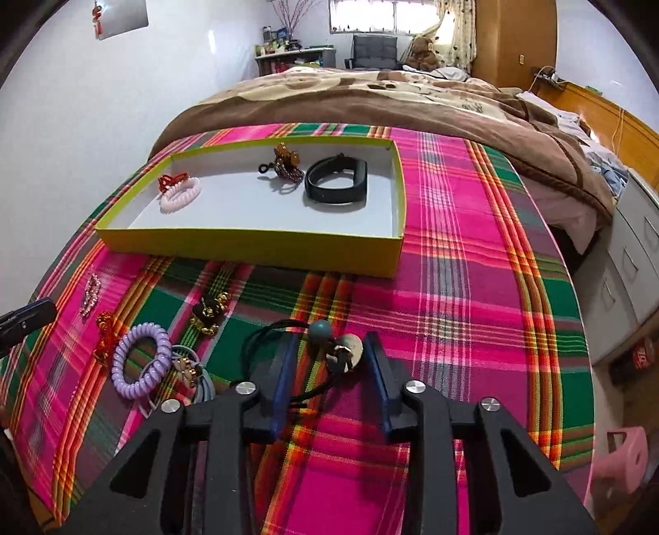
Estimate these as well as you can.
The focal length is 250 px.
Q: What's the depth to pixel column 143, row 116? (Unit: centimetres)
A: 102.1
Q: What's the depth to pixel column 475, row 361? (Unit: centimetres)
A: 11.4
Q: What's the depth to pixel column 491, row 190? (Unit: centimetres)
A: 21.6
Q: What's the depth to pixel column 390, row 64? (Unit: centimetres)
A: 176.5
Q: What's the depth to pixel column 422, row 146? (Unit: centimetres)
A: 28.0
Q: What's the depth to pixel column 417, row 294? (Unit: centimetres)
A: 14.4
